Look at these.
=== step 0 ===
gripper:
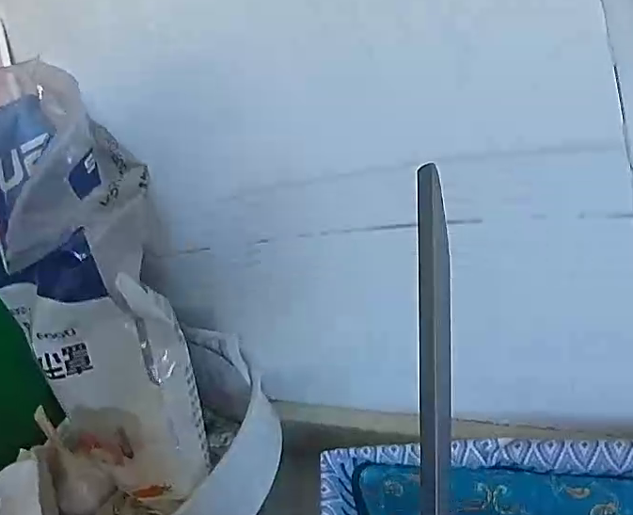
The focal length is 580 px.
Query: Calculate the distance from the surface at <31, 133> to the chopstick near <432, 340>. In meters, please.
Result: ~0.206 metres
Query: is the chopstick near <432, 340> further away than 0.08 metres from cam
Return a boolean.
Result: True
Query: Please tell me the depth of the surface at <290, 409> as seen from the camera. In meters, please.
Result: ~0.388 metres
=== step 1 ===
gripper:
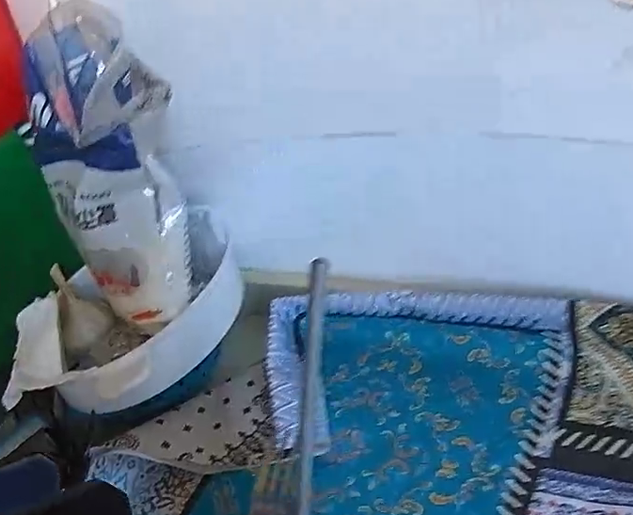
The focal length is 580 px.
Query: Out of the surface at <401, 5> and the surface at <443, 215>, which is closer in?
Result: The surface at <401, 5>
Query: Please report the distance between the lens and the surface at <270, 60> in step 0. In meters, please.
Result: ~0.254 metres
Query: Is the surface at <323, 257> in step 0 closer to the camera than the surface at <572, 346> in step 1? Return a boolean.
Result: True
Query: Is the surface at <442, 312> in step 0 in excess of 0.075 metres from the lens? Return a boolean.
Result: True
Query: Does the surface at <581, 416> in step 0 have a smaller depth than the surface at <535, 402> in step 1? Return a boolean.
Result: True
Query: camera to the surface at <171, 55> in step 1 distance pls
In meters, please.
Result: ~0.416 metres
